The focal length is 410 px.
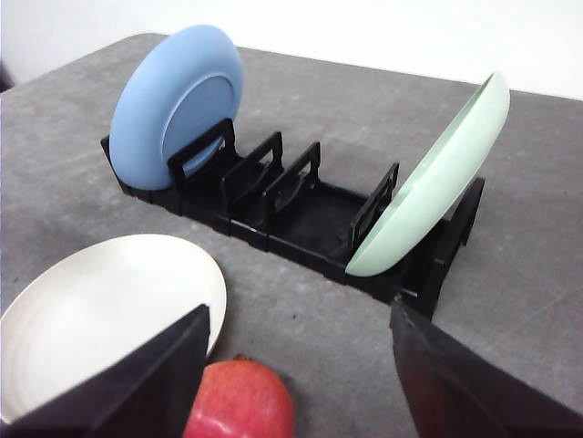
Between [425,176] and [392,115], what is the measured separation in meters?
0.39

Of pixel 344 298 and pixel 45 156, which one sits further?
pixel 45 156

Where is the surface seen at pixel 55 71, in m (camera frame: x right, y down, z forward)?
(-0.500, -0.299, 0.846)

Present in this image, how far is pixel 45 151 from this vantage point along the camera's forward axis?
0.62 m

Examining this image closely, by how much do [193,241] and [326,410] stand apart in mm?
232

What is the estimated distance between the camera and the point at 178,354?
97 millimetres

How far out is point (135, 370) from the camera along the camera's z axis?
85mm

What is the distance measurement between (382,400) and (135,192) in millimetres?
375

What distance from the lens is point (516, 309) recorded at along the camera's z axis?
362 mm

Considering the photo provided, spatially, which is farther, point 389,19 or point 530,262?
point 389,19

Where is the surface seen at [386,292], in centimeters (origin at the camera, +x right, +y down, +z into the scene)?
(7.8, 6.6, 36.8)

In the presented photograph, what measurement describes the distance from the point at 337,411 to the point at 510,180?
34.3 cm

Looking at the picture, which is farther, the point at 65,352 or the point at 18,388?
the point at 65,352

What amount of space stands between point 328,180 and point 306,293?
0.575 feet

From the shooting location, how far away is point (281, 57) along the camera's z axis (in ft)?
2.67

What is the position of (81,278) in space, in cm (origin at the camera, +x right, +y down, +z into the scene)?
(-21.9, 6.1, 41.7)

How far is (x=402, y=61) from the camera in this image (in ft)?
2.36

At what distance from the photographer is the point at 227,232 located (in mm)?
452

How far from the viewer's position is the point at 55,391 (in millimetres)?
338

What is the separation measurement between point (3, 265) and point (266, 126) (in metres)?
0.38

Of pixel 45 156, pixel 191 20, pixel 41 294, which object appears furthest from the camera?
pixel 191 20

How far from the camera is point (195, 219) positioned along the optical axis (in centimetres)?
47.8

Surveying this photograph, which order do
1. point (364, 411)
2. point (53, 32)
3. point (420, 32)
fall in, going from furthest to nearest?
point (53, 32), point (420, 32), point (364, 411)
